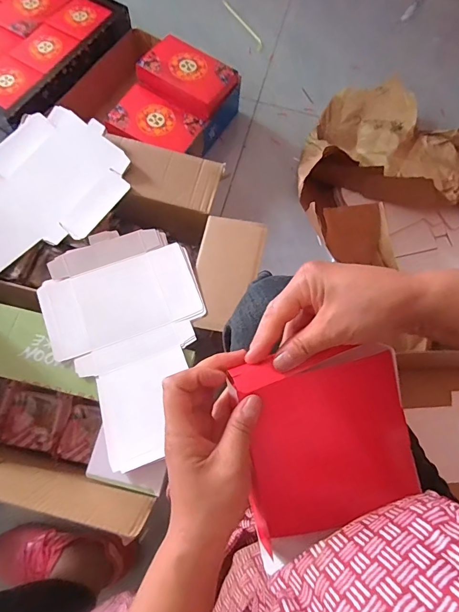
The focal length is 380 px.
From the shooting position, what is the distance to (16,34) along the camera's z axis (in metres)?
0.942

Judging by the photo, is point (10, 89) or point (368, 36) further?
point (368, 36)

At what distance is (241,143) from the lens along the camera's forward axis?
38.63 inches

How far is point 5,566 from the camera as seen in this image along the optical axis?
0.612 meters

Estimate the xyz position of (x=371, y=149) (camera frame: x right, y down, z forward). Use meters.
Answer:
(0.352, -0.388, 0.943)

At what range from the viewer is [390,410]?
1.038 ft

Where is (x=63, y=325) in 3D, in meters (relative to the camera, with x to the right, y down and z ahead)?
(-0.255, 0.030, 0.582)

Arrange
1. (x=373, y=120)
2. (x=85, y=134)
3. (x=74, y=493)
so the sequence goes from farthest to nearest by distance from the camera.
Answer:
(x=373, y=120) → (x=85, y=134) → (x=74, y=493)

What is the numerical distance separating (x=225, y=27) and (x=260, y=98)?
0.313 meters

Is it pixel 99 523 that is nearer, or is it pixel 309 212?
pixel 99 523

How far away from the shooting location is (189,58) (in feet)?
2.870

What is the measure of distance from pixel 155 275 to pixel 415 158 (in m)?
0.691

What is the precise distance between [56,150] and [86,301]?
0.981 ft

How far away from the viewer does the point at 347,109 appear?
101.8 cm

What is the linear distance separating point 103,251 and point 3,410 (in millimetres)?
310

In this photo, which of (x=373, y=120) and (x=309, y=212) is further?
(x=373, y=120)

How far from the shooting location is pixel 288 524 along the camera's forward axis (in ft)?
1.026

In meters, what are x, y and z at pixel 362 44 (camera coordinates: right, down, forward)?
(0.395, -0.777, 1.130)

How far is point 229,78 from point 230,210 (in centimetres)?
30.1

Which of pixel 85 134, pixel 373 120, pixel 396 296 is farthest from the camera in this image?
pixel 373 120

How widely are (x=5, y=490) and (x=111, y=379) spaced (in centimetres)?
18.3

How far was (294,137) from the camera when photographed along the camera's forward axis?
1.005 m

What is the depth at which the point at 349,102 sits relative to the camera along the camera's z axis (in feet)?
3.349
